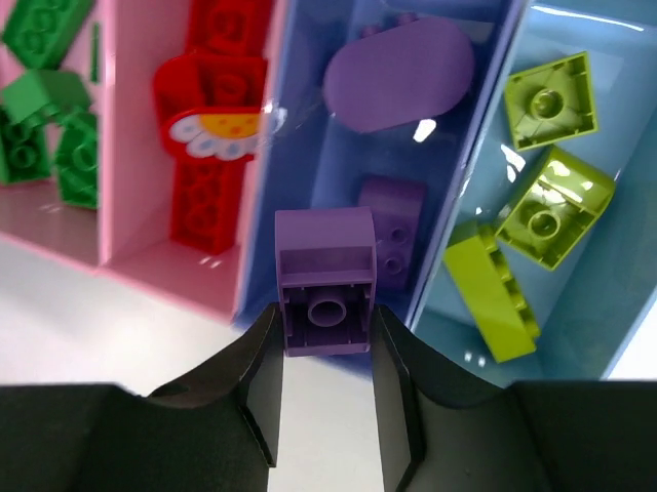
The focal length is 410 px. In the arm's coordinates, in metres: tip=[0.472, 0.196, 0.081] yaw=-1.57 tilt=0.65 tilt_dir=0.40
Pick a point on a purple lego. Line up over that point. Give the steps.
Purple lego: at (325, 278)
Where the gripper would land: (328, 309)
Offset right in the image ~ 0.004 m
Offset up in the image ~ 0.018 m
Image right, in the arm's axes = (cos(yaw), sin(yaw)) = (cos(-1.57), sin(-1.57)) = (0.001, -1.000)
Image up, in the arm's axes = (-sin(yaw), cos(yaw)) = (1.000, 0.001)
Move = offset right * image right + offset up * image up = 0.004 * (0.001, -1.000) + 0.018 * (1.000, 0.001) = (0.018, -0.004) m
New position = tip + move = (0.472, 0.196) + (0.018, -0.004) = (0.490, 0.192) m
Length of the move = sqrt(0.018**2 + (-0.004)**2) = 0.018 m
Lined up before the move (within 0.02 m)? 0.018 < 0.02, so yes
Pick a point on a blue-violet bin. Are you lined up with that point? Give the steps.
Blue-violet bin: at (307, 113)
Where the gripper would land: (328, 309)
Offset right in the image ~ -0.025 m
Offset up in the image ~ 0.073 m
Image right, in the arm's axes = (cos(yaw), sin(yaw)) = (cos(-1.57), sin(-1.57)) = (0.001, -1.000)
Image up, in the arm's axes = (-sin(yaw), cos(yaw)) = (1.000, 0.001)
Move = offset right * image right + offset up * image up = -0.025 * (0.001, -1.000) + 0.073 * (1.000, 0.001) = (0.073, 0.025) m
New position = tip + move = (0.472, 0.196) + (0.073, 0.025) = (0.545, 0.221) m
Length of the move = sqrt(0.073**2 + 0.025**2) = 0.077 m
Lined up (within 0.02 m)? 0.077 >= 0.02, so no
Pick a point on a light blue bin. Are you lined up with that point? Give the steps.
Light blue bin: at (606, 278)
Where the gripper would land: (328, 309)
Offset right in the image ~ 0.104 m
Offset up in the image ~ 0.006 m
Image right, in the arm's axes = (cos(yaw), sin(yaw)) = (cos(-1.57), sin(-1.57)) = (0.001, -1.000)
Image up, in the arm's axes = (-sin(yaw), cos(yaw)) = (1.000, 0.001)
Move = offset right * image right + offset up * image up = 0.104 * (0.001, -1.000) + 0.006 * (1.000, 0.001) = (0.006, -0.104) m
New position = tip + move = (0.472, 0.196) + (0.006, -0.104) = (0.478, 0.092) m
Length of the move = sqrt(0.006**2 + (-0.104)**2) = 0.104 m
Lined up (within 0.02 m)? 0.104 >= 0.02, so no
